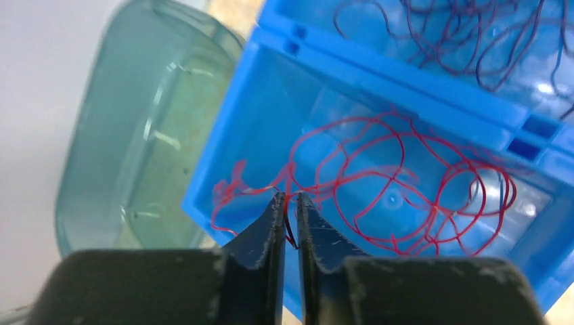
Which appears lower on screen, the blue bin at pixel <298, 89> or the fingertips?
The fingertips.

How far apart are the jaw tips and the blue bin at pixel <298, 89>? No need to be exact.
0.13 meters.

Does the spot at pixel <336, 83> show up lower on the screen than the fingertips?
No.

